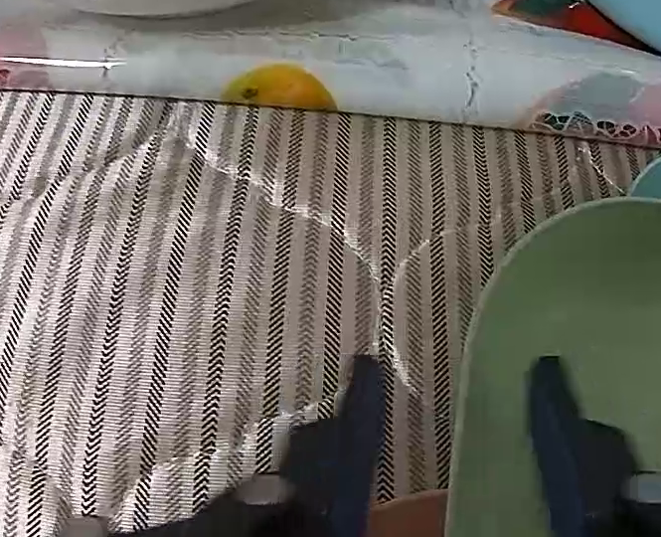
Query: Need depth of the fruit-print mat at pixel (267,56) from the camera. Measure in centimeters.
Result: roughly 18.9 cm
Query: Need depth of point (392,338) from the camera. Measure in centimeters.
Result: roughly 17.4 cm
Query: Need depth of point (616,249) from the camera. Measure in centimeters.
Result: roughly 13.0 cm
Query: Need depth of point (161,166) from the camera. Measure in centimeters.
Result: roughly 19.3 cm
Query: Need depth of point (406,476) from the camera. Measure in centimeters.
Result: roughly 15.5 cm
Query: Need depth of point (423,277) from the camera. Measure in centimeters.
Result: roughly 18.3 cm
